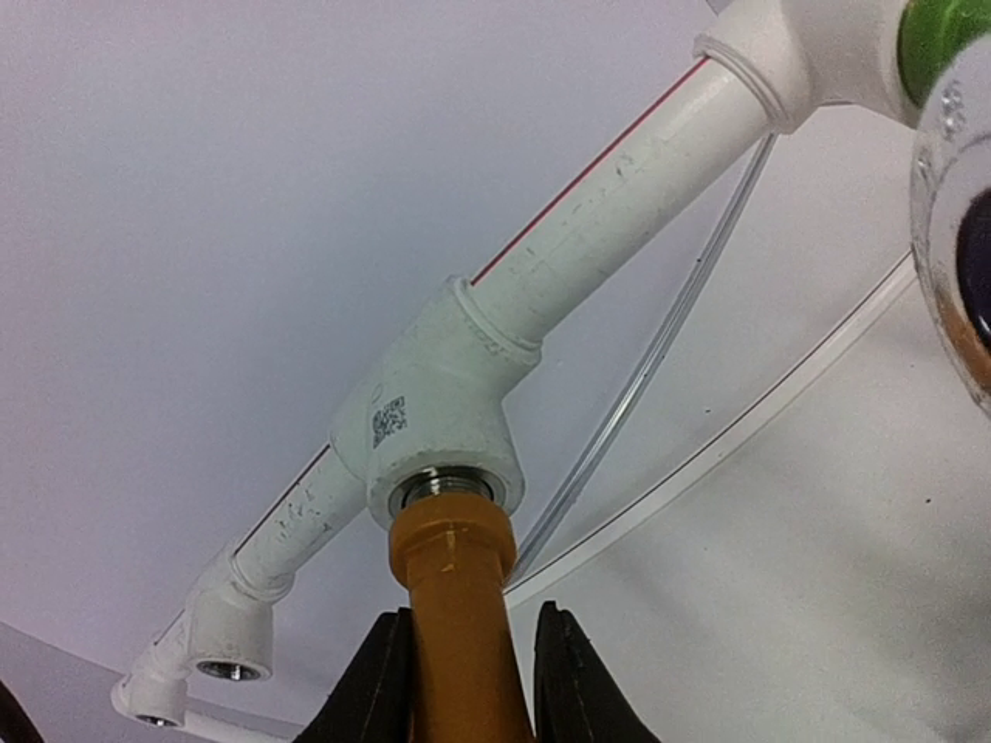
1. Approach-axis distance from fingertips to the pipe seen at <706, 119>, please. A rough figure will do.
~0.05 m
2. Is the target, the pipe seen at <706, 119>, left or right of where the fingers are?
right
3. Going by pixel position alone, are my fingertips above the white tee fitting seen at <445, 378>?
no
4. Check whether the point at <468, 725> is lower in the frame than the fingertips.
yes
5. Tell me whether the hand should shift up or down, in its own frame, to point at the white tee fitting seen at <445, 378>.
up
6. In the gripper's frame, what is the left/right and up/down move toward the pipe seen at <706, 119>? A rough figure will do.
right: 0.05 m, up: 0.09 m
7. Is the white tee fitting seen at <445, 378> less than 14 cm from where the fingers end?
yes
